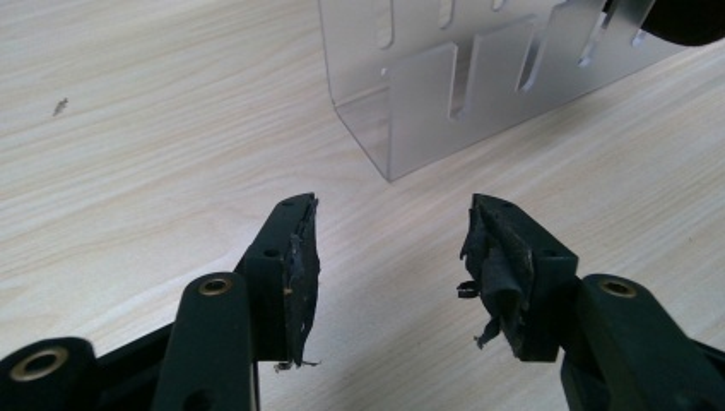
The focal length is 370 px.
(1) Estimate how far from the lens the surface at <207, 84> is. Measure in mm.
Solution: about 245 mm
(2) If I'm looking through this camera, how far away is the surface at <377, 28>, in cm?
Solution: about 18.9 cm
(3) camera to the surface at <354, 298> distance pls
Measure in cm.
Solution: about 15.9 cm
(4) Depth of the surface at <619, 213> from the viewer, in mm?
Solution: about 179 mm
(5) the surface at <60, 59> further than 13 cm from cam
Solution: yes
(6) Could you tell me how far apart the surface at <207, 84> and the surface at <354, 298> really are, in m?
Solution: about 0.177 m
